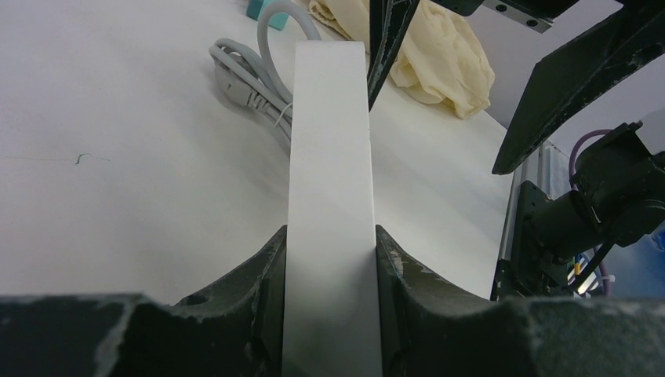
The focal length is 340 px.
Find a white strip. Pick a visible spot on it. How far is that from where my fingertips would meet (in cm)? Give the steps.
Where the fingertips would meet: pixel (333, 232), depth ≈ 14.9 cm
White strip: pixel (331, 298), depth ≈ 10.7 cm
Forward = object depth - fingertip depth = 10.7 - 14.9 = -4.2 cm
Right of the fingertips ≈ 0.0 cm
Down from the fingertips ≈ 1.6 cm
Total distance = √(forward² + right² + down²) = √((-4.2)² + 0.0² + 1.6²) = 4.5 cm
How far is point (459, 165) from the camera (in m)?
0.424
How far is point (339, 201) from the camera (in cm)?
12.0
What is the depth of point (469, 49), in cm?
57.6
